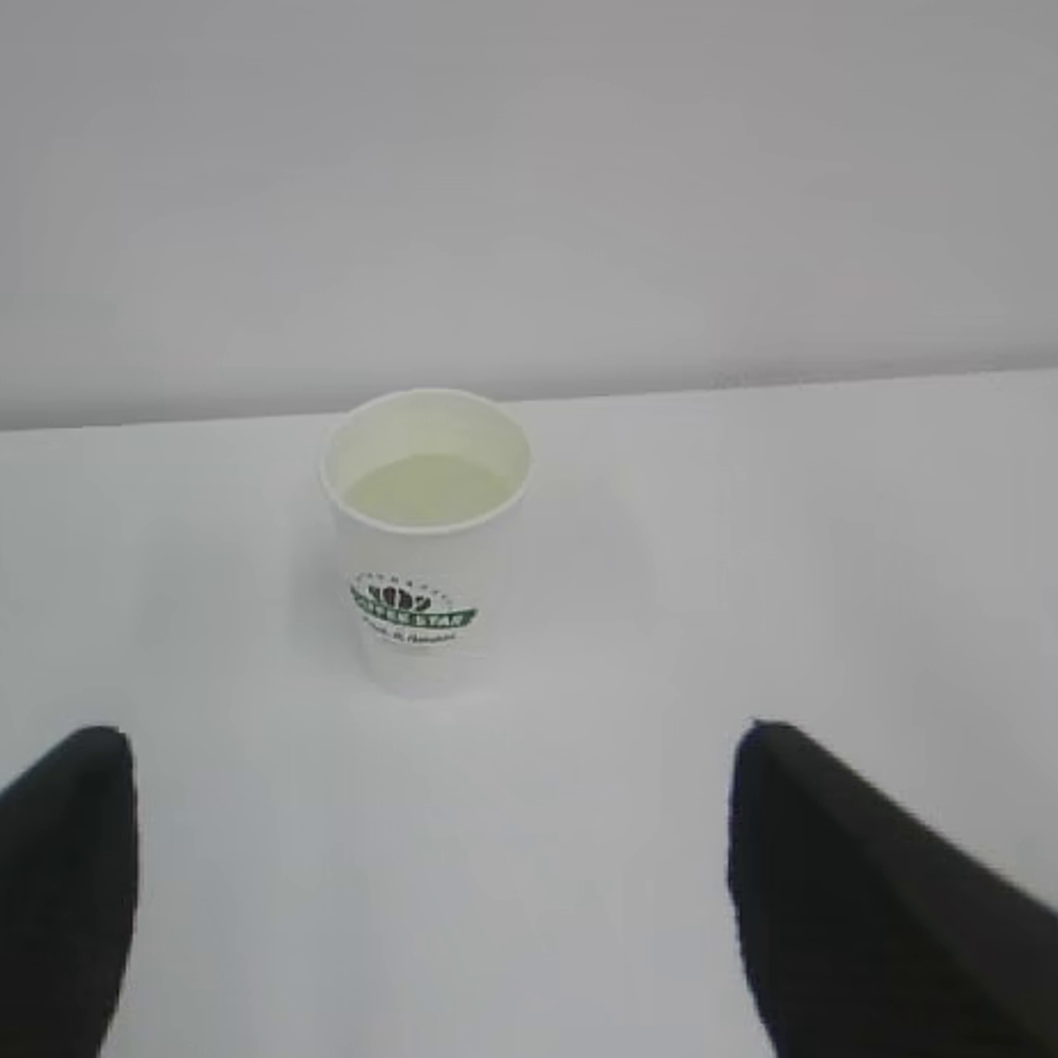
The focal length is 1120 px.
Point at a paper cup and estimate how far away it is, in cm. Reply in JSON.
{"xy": [424, 543], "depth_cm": 40.5}
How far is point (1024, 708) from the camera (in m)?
0.475
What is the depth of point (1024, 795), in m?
0.443
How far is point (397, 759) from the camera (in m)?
0.464
